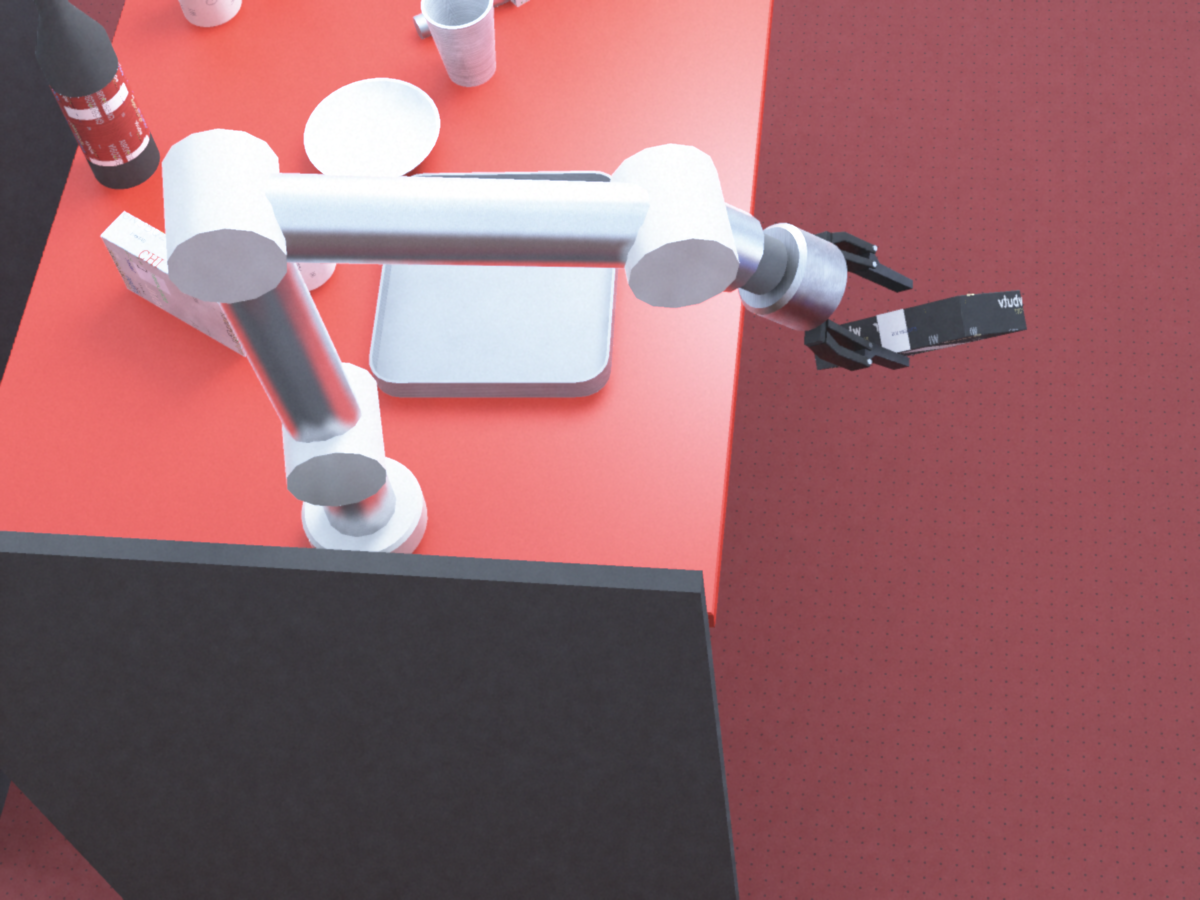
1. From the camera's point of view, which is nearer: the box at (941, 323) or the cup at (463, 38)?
The box.
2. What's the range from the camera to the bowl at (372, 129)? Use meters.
2.13 m.
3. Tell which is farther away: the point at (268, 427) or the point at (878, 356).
The point at (268, 427).
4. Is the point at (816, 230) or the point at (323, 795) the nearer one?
The point at (323, 795).
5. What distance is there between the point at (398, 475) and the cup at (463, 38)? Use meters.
0.52 m.
